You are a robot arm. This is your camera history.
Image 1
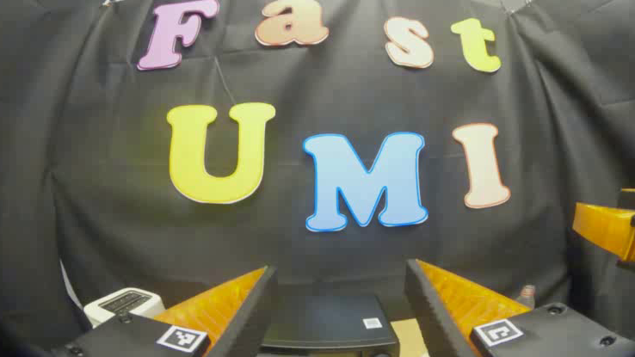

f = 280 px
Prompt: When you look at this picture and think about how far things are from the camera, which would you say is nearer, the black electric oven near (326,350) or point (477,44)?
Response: The black electric oven near (326,350).

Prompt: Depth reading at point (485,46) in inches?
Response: About 33.3in.

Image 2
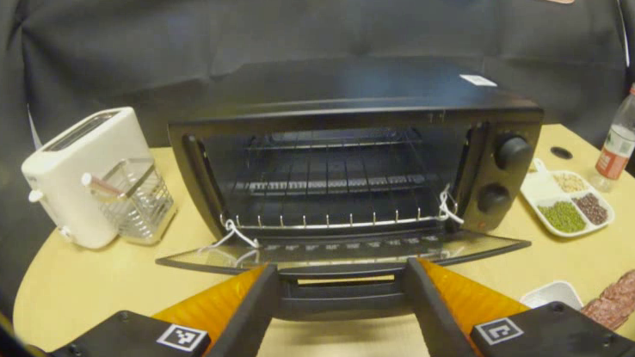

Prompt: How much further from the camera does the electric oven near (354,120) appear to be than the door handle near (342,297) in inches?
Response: About 2.0in.

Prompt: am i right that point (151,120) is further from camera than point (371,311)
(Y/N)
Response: Y.

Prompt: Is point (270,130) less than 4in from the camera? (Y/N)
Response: N.

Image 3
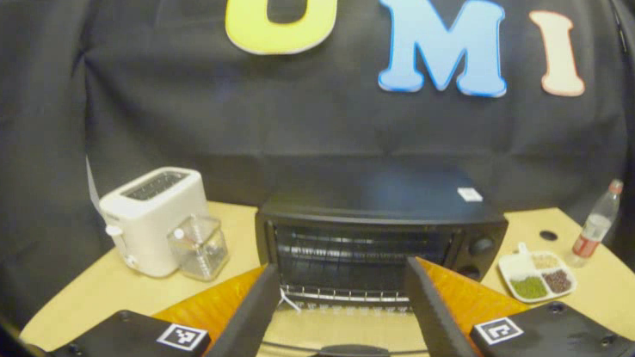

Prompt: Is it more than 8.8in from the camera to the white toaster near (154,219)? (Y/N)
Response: Y.

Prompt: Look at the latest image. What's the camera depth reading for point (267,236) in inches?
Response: About 15.0in.

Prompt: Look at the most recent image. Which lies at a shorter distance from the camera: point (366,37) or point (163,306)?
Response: Point (163,306).

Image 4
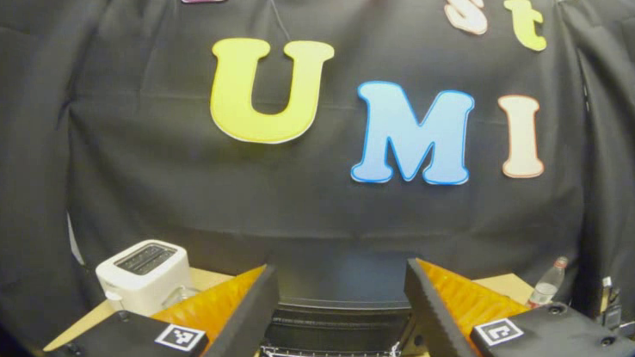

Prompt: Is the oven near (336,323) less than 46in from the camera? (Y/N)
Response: Y.

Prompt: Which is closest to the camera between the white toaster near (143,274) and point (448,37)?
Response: The white toaster near (143,274).

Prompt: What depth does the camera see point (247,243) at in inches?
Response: About 29.4in.

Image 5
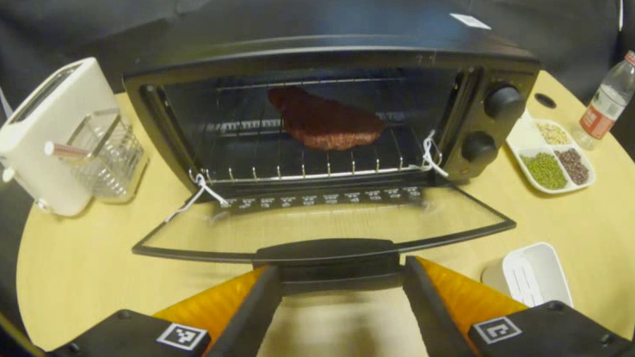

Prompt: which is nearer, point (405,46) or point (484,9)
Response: Point (405,46).

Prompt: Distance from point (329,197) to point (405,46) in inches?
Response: About 8.0in.

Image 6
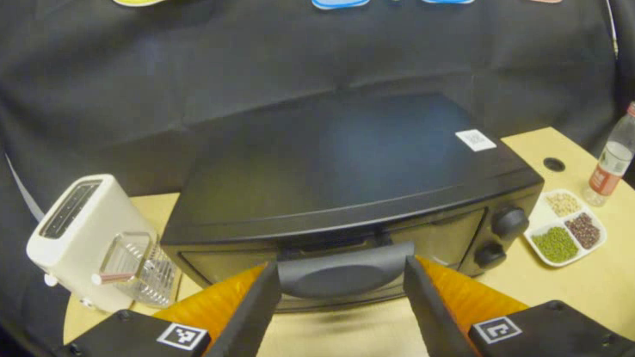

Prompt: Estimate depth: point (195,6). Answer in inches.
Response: About 14.0in.

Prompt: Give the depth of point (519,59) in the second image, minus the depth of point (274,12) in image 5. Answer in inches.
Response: 9.6in.

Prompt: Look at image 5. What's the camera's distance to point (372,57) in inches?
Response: About 6.3in.

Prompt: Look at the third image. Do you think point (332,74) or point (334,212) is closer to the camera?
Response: Point (334,212).

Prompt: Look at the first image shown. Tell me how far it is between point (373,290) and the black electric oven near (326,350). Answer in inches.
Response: About 16.1in.

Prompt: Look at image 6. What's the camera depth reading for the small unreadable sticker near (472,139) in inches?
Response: About 9.8in.

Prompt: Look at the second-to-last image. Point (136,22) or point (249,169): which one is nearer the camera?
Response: Point (249,169).

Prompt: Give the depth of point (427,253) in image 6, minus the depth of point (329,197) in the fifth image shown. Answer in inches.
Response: -3.0in.

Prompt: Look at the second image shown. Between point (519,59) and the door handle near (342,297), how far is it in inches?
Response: About 27.0in.

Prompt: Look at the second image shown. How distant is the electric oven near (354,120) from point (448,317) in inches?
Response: About 6.4in.

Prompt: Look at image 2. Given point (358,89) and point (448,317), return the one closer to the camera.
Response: Point (448,317).

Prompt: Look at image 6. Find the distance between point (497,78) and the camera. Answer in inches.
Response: About 19.2in.

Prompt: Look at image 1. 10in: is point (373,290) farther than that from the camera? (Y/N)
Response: Y.

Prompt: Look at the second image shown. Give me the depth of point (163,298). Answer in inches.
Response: About 10.6in.

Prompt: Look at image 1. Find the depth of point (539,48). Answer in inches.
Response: About 29.2in.

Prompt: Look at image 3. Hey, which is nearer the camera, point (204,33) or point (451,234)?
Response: Point (451,234).

